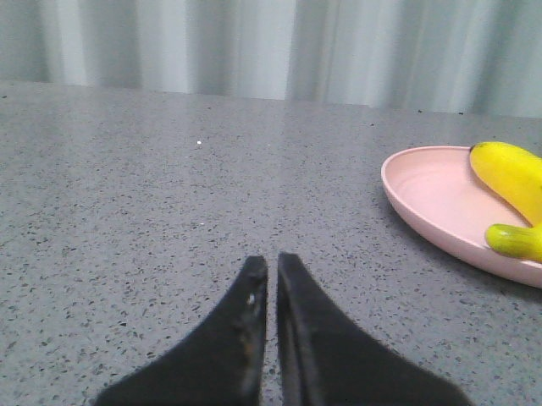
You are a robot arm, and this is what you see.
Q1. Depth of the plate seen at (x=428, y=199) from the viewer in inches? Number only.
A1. 13.6

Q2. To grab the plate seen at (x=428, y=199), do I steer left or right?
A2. right

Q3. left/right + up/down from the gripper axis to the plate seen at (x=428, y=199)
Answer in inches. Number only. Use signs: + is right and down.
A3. (5.2, 2.3)

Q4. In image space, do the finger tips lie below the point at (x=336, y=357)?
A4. no

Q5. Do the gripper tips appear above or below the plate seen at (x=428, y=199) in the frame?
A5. below

